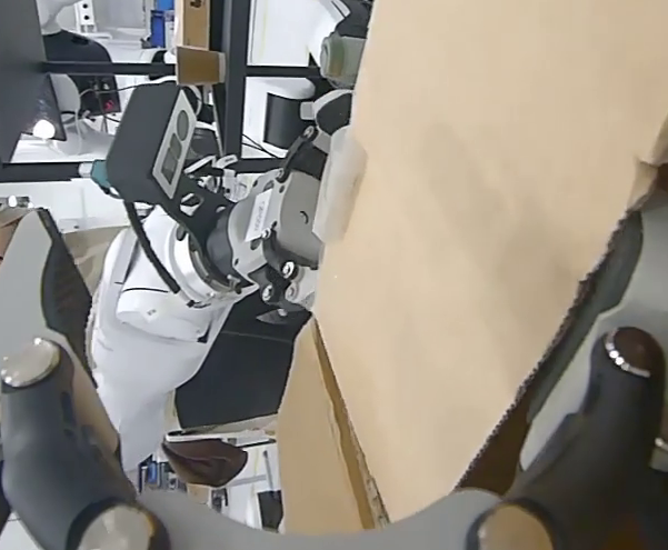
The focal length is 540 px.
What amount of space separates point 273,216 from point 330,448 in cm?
13.1

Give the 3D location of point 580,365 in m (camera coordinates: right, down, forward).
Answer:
(0.035, 0.013, 0.080)

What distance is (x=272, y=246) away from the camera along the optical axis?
32.0 cm

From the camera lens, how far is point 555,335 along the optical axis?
0.103m

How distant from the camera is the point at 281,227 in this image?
31.3cm

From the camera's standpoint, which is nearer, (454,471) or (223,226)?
(454,471)

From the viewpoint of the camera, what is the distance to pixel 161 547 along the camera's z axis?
6.4 centimetres

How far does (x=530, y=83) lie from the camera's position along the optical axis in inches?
3.93

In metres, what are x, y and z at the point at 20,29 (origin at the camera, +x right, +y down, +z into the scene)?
(-0.451, -0.337, 0.710)

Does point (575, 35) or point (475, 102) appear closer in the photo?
point (575, 35)

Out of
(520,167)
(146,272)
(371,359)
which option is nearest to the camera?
(520,167)

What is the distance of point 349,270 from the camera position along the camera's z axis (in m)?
0.216

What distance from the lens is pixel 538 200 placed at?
103 millimetres

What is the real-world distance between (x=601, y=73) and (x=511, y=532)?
0.227ft

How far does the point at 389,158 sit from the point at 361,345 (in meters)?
0.078

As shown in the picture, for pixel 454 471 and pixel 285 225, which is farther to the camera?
pixel 285 225

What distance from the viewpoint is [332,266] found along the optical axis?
0.238 m

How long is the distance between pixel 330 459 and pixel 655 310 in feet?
0.625

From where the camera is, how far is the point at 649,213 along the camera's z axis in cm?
8.7

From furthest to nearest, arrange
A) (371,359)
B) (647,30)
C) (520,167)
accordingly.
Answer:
(371,359) → (520,167) → (647,30)

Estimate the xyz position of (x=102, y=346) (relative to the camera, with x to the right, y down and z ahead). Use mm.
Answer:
(-195, 61, 479)

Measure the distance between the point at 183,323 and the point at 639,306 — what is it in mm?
408

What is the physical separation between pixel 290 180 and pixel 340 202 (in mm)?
132
